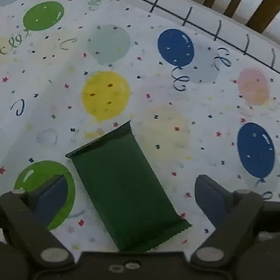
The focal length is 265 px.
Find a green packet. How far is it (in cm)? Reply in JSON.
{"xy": [126, 188], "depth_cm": 17.4}
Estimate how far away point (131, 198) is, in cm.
17.2
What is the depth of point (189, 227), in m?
0.179
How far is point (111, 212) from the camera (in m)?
0.166
